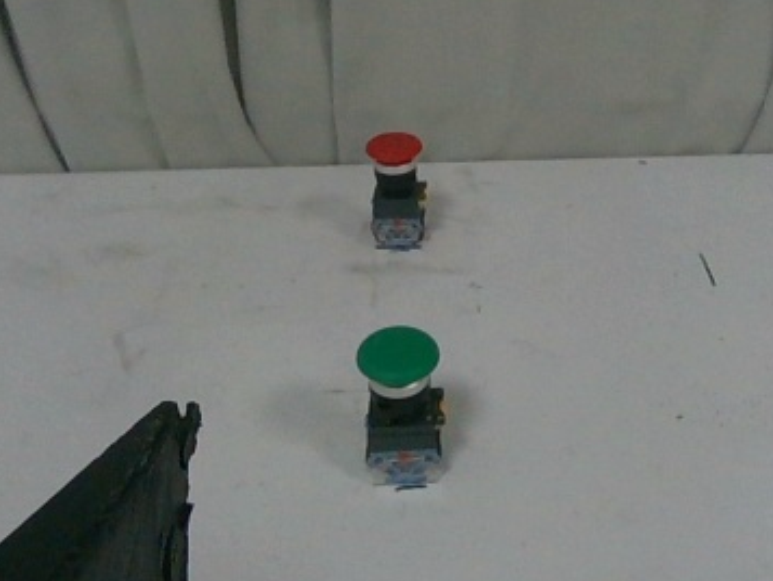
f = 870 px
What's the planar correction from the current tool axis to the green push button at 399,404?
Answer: Left by 27 mm, down by 203 mm.
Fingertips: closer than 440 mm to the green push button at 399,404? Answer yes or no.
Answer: Yes.
